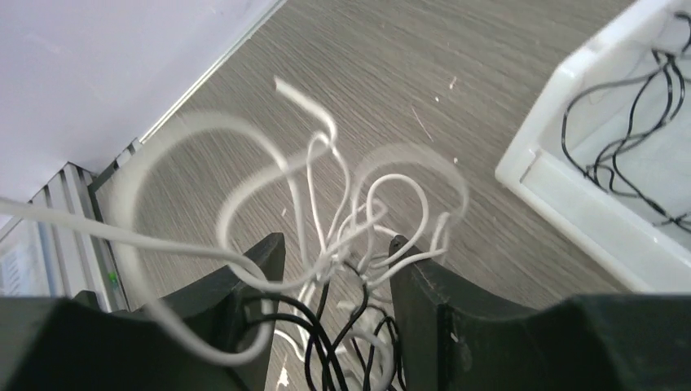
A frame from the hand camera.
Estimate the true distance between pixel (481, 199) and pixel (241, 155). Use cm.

about 21.7 cm

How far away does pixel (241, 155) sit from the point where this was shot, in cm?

about 33.4 cm

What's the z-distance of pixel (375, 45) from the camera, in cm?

about 31.9 cm

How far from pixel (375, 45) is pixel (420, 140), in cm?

about 11.5 cm

